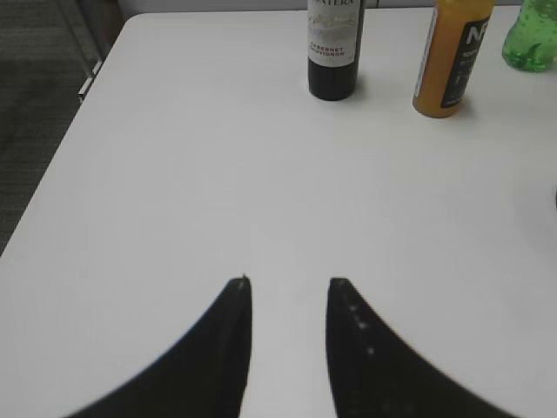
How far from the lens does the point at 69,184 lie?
1.579ft

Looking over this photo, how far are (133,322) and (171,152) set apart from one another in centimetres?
20.8

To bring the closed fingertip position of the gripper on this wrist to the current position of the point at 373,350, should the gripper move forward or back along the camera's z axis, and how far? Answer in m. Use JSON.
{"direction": "back", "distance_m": 0.039}

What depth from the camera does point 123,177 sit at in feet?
1.579

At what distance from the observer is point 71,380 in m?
0.341

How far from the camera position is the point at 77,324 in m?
0.371

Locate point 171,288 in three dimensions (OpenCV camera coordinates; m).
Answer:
(-0.098, 0.083, 0.386)

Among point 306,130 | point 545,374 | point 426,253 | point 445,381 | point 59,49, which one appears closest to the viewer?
point 445,381

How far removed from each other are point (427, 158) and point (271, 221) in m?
0.184

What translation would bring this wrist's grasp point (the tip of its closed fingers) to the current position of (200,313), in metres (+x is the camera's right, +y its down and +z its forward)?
(-0.071, 0.068, 0.248)

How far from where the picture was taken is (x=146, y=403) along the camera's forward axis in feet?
0.207

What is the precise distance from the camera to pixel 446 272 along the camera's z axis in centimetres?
37.4

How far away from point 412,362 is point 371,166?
0.395 metres

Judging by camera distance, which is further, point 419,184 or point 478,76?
point 478,76

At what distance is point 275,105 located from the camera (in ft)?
1.771

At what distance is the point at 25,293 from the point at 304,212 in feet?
0.885

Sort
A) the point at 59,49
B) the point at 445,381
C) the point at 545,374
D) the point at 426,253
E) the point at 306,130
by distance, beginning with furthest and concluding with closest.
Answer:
1. the point at 59,49
2. the point at 306,130
3. the point at 426,253
4. the point at 545,374
5. the point at 445,381

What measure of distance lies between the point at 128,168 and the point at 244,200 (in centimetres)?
14.8

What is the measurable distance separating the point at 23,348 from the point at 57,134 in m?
1.491

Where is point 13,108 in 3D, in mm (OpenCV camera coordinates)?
(-1107, -366, 1783)

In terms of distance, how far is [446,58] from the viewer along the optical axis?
1.469 ft

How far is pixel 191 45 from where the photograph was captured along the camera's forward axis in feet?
2.125

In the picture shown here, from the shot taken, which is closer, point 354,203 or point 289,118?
point 354,203

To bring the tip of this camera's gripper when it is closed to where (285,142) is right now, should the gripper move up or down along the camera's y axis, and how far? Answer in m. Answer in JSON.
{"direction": "up", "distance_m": 0.096}

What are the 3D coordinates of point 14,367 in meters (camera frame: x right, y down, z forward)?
(-0.218, 0.140, 0.351)

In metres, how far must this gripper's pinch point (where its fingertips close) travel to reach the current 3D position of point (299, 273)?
0.268

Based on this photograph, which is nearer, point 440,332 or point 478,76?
point 440,332
